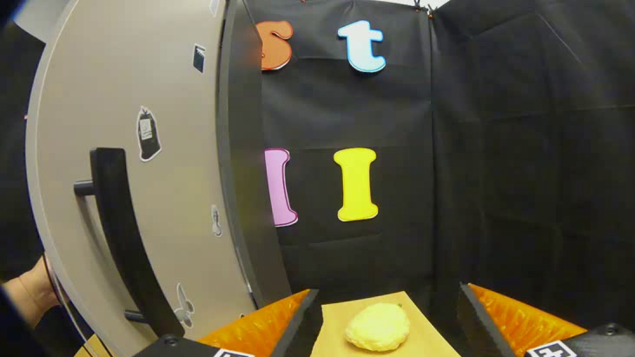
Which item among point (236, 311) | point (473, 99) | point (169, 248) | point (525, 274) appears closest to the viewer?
point (169, 248)

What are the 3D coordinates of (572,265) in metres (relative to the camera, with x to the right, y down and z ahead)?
(0.515, 0.225, 0.372)

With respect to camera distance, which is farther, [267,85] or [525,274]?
[267,85]

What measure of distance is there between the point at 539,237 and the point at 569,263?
10.8cm

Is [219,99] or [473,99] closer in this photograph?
[219,99]

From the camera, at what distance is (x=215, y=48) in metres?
0.341

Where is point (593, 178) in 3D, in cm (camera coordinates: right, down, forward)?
(51.0, 0.8, 33.0)

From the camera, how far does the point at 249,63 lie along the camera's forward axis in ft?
1.602

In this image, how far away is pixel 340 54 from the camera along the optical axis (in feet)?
2.738

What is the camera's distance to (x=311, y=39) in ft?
2.693

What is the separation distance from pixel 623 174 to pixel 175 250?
65.3cm

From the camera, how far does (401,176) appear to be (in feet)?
2.867

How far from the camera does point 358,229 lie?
0.878 metres

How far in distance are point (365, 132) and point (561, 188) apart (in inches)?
23.57

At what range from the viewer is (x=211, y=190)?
12.89 inches

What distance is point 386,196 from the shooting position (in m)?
0.876

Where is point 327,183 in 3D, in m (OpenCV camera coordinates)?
(0.032, 0.018, 0.860)

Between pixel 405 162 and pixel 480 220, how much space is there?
324 millimetres

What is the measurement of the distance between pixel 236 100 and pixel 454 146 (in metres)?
0.663

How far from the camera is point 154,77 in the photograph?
0.194 metres

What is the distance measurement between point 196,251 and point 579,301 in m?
0.701

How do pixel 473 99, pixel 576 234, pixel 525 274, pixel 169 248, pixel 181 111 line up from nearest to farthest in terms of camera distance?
pixel 169 248
pixel 181 111
pixel 576 234
pixel 525 274
pixel 473 99

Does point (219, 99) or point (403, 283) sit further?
point (403, 283)
